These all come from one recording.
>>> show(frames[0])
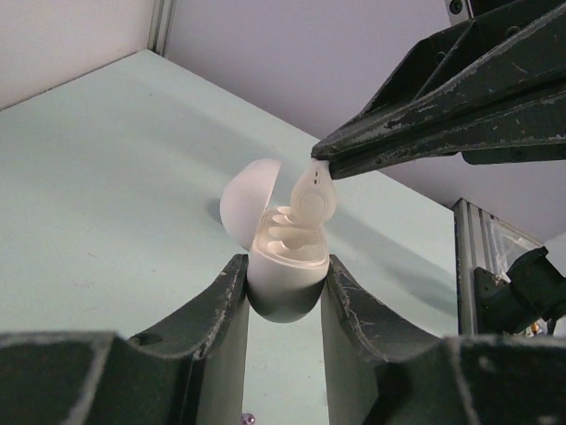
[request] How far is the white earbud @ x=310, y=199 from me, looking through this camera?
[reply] The image puts the white earbud @ x=310, y=199 at a depth of 12.9 cm.
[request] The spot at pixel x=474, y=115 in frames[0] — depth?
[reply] Relative to the camera, the spot at pixel x=474, y=115 in frames[0] sits at a depth of 12.3 cm.
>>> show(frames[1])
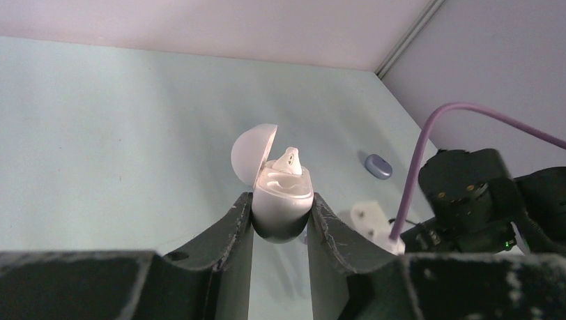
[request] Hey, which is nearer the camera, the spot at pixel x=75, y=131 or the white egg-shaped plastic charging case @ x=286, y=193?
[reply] Looking at the spot at pixel x=75, y=131 and the white egg-shaped plastic charging case @ x=286, y=193, what sits nearer the lens is the white egg-shaped plastic charging case @ x=286, y=193.
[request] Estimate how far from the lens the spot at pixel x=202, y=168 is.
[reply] The distance between the camera and the spot at pixel x=202, y=168 comes out to 47.4 cm.
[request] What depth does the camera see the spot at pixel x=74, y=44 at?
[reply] The depth of the spot at pixel x=74, y=44 is 51.9 cm.
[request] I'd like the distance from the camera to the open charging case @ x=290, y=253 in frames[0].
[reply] Seen from the camera, the open charging case @ x=290, y=253 in frames[0] lies at a depth of 11.7 cm.
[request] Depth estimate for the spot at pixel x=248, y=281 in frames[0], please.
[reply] The spot at pixel x=248, y=281 in frames[0] appears at a camera distance of 12.3 cm.
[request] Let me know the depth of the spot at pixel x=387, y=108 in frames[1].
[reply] In camera coordinates, the spot at pixel x=387, y=108 in frames[1] has a depth of 88.1 cm.
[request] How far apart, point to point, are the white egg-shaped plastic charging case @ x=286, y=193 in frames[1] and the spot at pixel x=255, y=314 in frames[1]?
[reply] The real-world distance between the white egg-shaped plastic charging case @ x=286, y=193 in frames[1] and the spot at pixel x=255, y=314 in frames[1] is approximately 31.2 cm.
